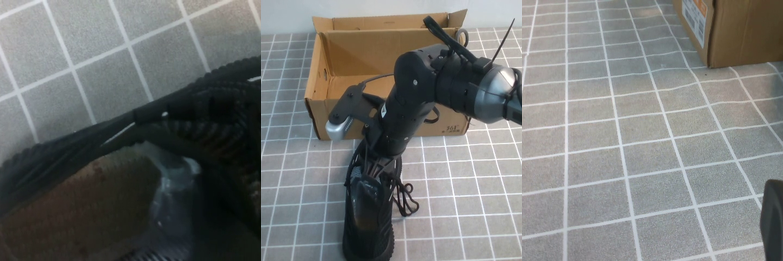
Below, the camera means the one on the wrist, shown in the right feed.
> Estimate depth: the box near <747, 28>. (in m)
0.366
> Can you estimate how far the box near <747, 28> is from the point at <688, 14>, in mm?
110
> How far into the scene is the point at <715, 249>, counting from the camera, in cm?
22.3
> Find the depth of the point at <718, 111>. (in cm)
33.6
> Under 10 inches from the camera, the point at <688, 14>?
No
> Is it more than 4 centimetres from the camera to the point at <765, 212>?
Yes
